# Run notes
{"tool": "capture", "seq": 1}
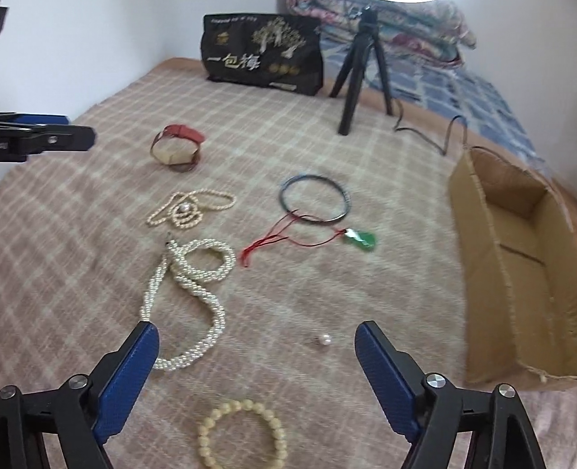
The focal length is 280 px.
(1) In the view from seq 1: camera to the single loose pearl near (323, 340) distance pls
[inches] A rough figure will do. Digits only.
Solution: 7
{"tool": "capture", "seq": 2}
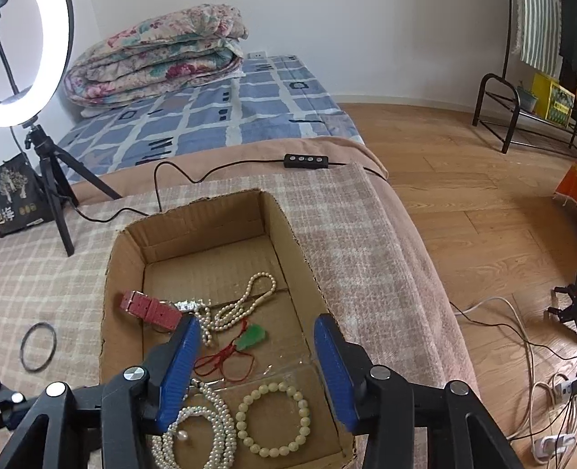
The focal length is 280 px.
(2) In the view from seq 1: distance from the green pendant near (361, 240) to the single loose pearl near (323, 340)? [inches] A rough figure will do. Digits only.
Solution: 4
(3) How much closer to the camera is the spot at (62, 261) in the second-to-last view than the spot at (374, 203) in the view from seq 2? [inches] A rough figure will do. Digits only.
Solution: 5
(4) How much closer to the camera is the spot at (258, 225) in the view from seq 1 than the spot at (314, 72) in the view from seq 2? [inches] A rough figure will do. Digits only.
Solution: 43
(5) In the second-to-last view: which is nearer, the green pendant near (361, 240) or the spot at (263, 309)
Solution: spot at (263, 309)
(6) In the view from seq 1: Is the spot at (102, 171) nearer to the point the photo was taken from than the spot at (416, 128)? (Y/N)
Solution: Y.
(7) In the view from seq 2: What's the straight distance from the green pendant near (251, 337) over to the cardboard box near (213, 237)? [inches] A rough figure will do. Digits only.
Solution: 5
